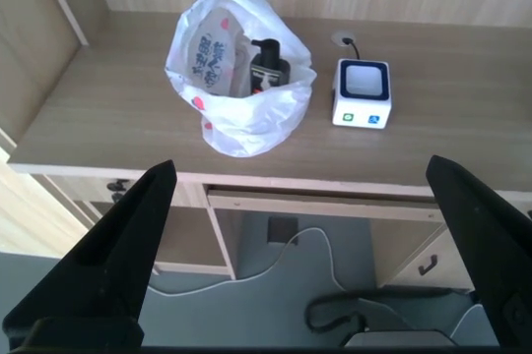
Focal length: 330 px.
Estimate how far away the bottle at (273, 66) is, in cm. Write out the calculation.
Real span: about 6.5 cm
Edge pixels: (250, 66), (290, 66)
Apparent span = 290 - 250 = 40 px
Distance = focal length * real span / apparent span = 330 * 6.5 / 40 = 53.6 cm
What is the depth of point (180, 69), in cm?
57.9
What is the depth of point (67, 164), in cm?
54.2
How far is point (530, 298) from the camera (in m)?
0.079
